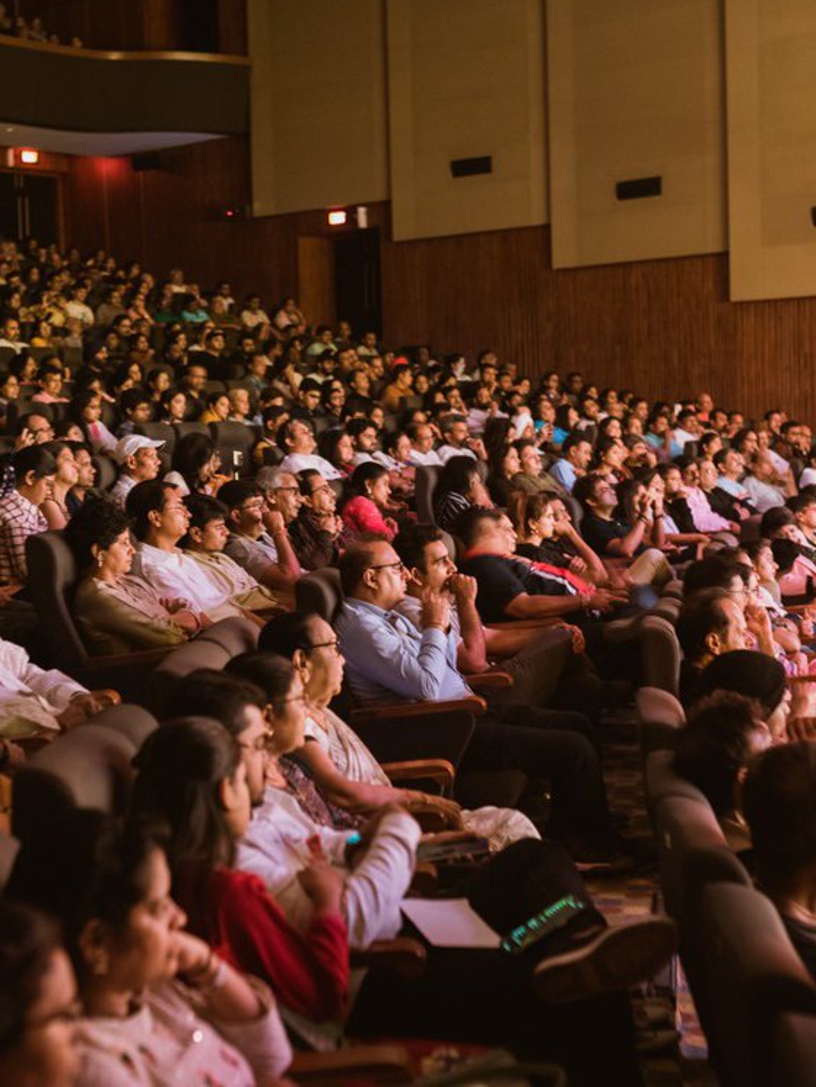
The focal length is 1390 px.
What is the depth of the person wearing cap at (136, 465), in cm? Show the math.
Edges: (123, 436), (122, 505)
Actual span ≈ 26.2 cm
Span in pixels = √((123 - 122)² + (505 - 436)²) = 69 px
Distance = focal length · actual span / span in pixels = 1390 · 26.2 / 69 = 527.8 cm
